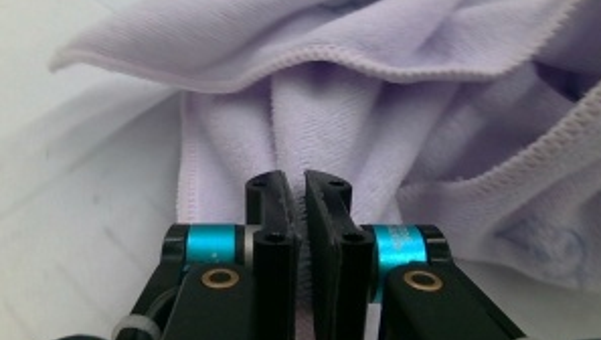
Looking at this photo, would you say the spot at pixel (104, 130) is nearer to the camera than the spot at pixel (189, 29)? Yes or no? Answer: No
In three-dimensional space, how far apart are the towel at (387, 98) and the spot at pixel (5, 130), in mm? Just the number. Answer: 152
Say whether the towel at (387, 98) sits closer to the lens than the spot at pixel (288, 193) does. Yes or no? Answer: No
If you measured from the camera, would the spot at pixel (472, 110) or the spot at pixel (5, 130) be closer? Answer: spot at pixel (472, 110)
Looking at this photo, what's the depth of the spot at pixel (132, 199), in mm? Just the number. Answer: 161
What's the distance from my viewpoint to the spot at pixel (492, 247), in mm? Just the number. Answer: 141
